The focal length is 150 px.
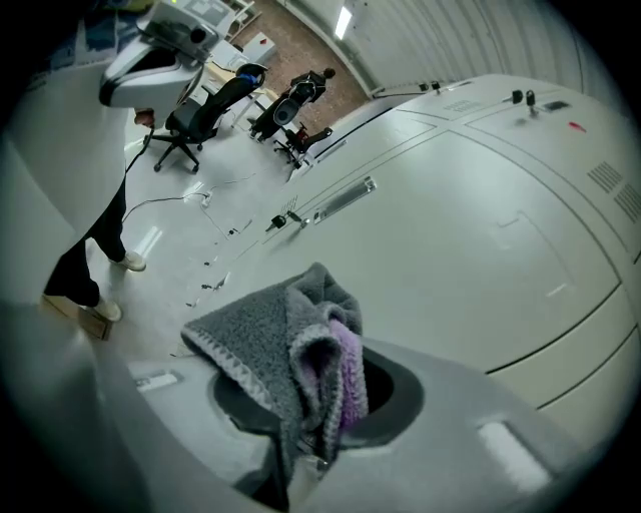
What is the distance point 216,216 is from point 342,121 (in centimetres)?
398.9

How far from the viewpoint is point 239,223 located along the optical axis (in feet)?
4.73

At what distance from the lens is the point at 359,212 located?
0.18m

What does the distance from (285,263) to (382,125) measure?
403 millimetres

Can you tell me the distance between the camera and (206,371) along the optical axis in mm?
44

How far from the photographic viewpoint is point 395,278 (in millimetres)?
111

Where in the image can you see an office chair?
(190,124)

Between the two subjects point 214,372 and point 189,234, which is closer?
point 214,372

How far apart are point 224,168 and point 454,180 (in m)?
2.17

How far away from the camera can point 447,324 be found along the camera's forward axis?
0.07m

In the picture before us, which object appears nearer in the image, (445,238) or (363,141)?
(445,238)

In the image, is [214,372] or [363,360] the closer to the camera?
[214,372]

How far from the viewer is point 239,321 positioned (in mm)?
64

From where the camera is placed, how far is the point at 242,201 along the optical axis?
5.203 ft

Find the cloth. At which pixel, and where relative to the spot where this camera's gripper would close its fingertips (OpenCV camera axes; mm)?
(284,345), offset (-10, -12, -43)

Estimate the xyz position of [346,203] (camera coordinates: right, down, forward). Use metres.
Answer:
(0.035, -0.076, 0.209)

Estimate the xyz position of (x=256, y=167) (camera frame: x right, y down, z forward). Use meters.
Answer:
(-1.002, -1.381, 2.042)

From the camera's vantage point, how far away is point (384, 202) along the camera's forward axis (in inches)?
6.31
